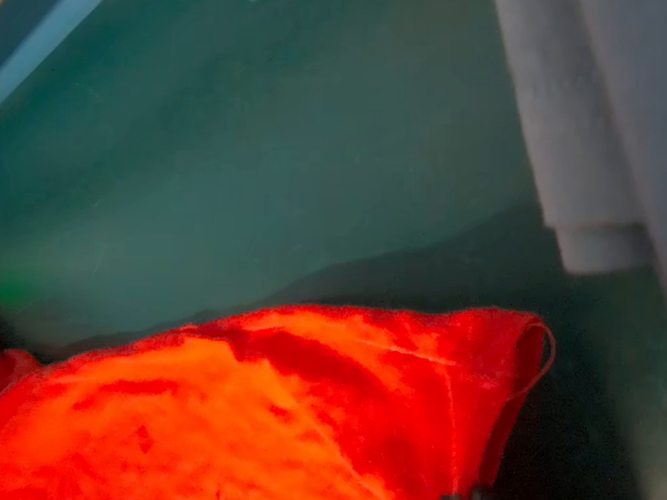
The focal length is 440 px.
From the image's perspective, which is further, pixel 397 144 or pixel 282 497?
pixel 282 497

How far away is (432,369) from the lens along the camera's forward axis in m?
0.136

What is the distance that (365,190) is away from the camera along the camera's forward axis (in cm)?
17.8

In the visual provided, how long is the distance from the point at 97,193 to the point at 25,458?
17.9 centimetres

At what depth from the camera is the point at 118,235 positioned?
301 mm

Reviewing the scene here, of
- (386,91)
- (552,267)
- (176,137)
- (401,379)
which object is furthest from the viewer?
(176,137)

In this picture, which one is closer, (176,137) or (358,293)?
(358,293)

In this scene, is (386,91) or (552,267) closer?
(552,267)

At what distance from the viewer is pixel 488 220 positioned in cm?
14.3

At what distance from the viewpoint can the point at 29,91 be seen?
36.9cm

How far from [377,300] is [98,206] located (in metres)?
0.212

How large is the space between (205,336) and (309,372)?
0.069m

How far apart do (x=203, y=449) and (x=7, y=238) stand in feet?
0.849

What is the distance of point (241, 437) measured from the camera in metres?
0.221

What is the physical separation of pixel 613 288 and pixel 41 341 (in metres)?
0.388

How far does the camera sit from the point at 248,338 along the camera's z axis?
206 mm

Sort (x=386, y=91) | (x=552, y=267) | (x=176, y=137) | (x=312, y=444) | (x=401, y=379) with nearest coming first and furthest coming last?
1. (x=552, y=267)
2. (x=401, y=379)
3. (x=386, y=91)
4. (x=312, y=444)
5. (x=176, y=137)

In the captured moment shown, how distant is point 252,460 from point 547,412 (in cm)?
14.3

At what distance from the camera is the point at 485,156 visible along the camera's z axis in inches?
5.67

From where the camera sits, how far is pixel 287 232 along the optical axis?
207 mm

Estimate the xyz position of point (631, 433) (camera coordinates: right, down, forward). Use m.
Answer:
(0.088, 0.051, 0.113)

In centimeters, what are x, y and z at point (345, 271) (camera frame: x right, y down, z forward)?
(0.7, 0.8, 18.6)

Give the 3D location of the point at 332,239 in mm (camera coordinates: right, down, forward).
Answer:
(2, -4, 190)
